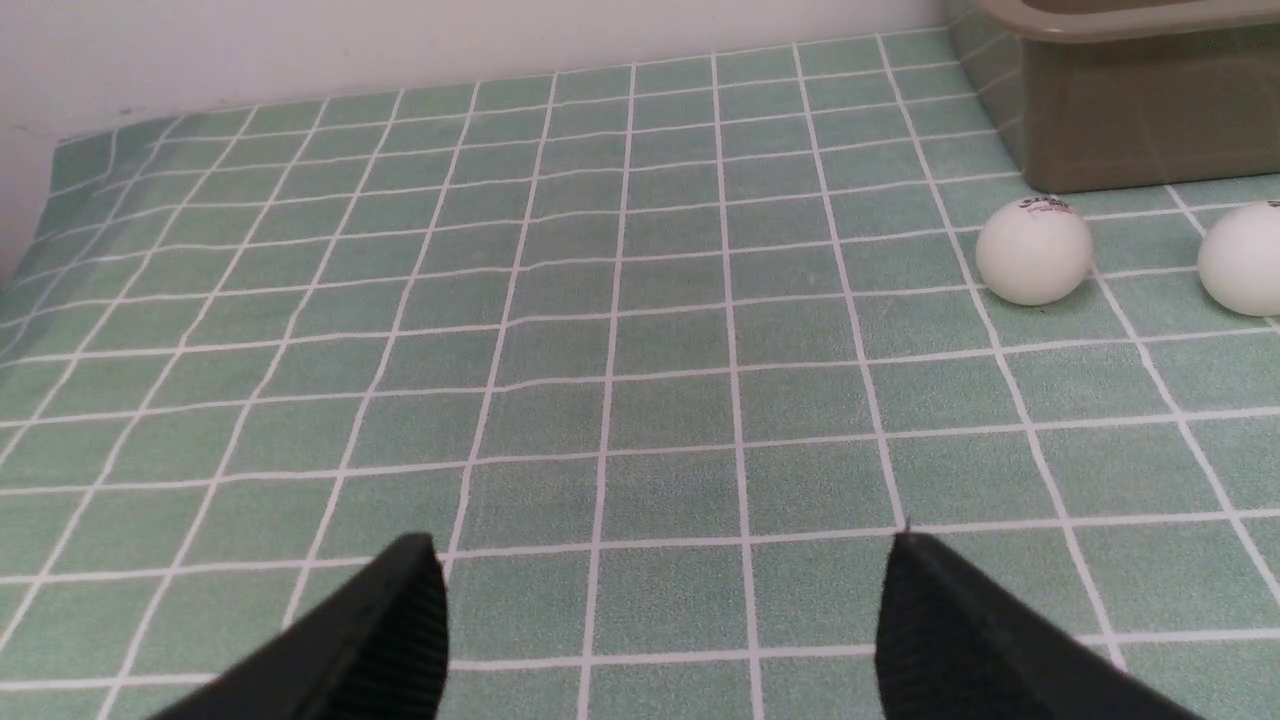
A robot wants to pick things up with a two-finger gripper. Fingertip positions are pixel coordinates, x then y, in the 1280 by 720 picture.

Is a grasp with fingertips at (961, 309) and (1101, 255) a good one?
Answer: Yes

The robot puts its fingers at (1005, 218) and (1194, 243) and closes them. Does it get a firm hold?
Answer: No

